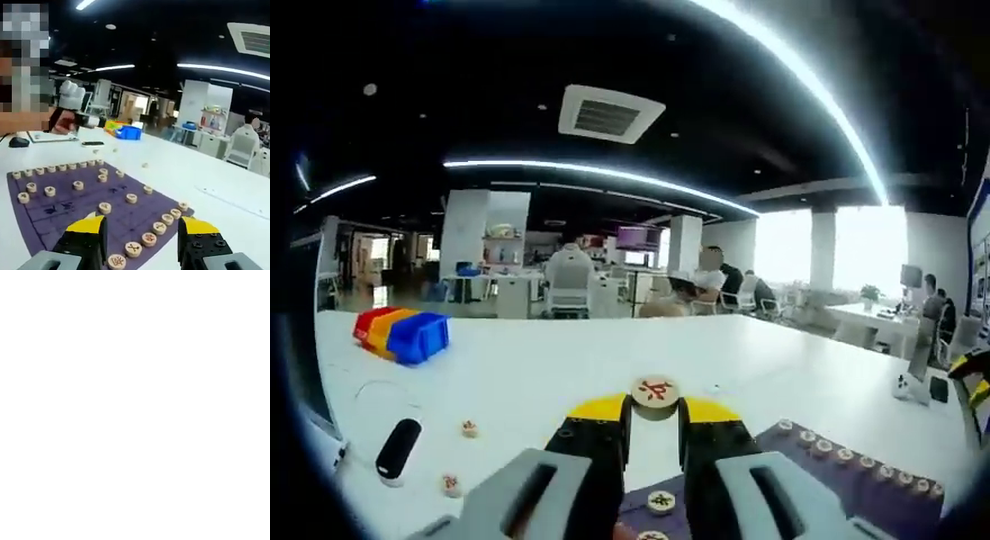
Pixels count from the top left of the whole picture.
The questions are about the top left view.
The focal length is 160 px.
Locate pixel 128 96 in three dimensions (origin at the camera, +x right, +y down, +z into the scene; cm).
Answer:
(-25.6, -139.4, 548.0)

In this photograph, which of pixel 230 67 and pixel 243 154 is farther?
pixel 230 67

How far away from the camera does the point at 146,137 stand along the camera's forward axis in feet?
4.02

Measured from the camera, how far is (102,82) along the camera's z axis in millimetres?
5424

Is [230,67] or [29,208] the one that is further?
[230,67]

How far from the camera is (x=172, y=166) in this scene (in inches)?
26.56

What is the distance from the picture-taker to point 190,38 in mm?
2505

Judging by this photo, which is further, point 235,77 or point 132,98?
point 132,98

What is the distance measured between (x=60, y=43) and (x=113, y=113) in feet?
10.24

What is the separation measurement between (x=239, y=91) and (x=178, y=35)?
3.53 metres

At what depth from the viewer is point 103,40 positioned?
3.43 m

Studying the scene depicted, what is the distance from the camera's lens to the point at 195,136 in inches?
174.88

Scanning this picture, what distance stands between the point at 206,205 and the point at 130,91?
5.40 metres

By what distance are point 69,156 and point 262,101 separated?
6200 mm

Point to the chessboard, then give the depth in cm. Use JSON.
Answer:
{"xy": [69, 211], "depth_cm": 27.3}

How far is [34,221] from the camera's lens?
21.3cm

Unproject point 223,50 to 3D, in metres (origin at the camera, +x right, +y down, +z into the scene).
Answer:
(1.756, -1.755, 2.434)

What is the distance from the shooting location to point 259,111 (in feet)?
13.88
